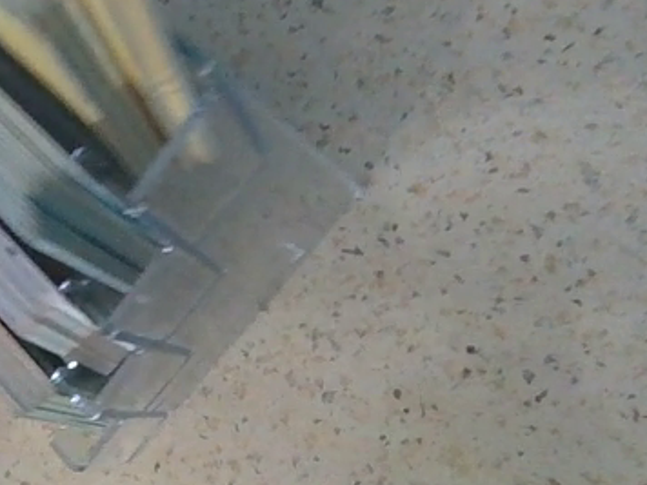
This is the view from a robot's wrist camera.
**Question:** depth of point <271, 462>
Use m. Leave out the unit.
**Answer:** 0.187

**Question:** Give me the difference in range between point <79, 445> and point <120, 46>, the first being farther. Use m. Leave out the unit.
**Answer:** 0.103

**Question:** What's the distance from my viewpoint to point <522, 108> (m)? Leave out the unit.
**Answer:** 0.181

